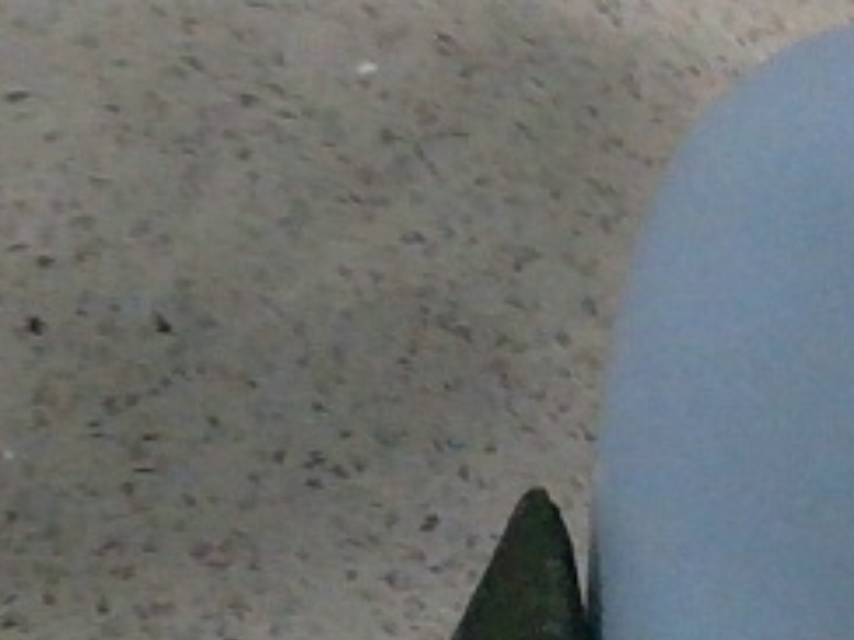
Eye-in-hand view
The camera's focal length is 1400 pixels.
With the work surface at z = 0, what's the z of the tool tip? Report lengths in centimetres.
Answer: 11.5 cm
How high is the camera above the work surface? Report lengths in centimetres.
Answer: 20.9 cm
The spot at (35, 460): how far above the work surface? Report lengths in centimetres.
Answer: 0.0 cm
